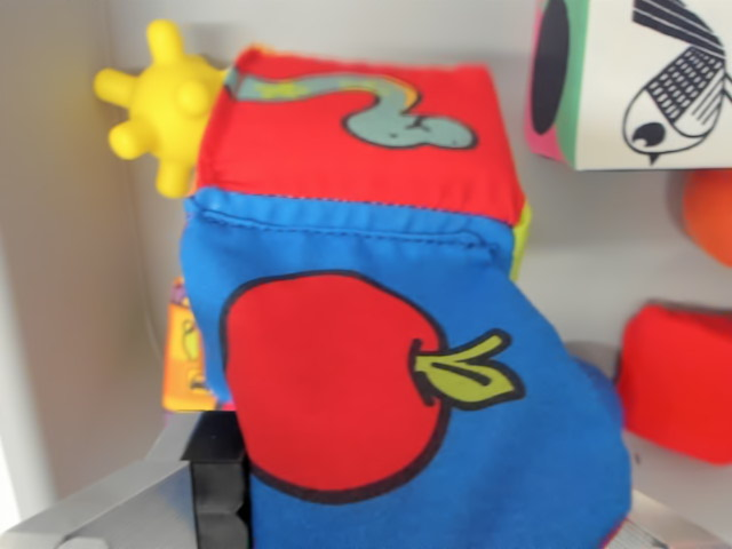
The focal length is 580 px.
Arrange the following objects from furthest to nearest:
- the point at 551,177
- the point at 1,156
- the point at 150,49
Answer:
the point at 551,177 > the point at 150,49 > the point at 1,156

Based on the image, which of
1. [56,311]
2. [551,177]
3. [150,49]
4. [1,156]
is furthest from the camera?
[551,177]

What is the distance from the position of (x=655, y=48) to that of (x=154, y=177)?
243 mm

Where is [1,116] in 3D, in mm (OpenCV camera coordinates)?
(-140, -60, 219)

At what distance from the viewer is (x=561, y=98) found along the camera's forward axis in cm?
24.2

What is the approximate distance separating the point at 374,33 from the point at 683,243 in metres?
0.20

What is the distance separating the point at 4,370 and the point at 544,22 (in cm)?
27.5

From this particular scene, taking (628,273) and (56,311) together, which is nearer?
(56,311)

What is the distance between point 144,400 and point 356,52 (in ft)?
0.72

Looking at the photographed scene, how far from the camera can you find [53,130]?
247mm

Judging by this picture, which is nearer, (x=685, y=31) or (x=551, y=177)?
(x=685, y=31)

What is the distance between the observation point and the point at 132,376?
309 mm

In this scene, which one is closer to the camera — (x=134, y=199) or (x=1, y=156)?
(x=1, y=156)

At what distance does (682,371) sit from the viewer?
1.029 ft

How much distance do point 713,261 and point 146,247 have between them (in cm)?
31.5

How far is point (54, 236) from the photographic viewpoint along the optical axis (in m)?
0.25

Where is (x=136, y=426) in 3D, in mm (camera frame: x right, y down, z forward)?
(-128, 80, 313)

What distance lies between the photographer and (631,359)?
333 millimetres

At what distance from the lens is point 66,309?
257mm

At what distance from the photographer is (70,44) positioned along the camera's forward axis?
25.7cm

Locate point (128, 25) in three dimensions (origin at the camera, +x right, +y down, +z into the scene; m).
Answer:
(-0.122, -0.124, 0.288)

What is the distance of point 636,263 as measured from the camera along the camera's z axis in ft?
1.08

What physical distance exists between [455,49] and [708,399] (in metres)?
0.23
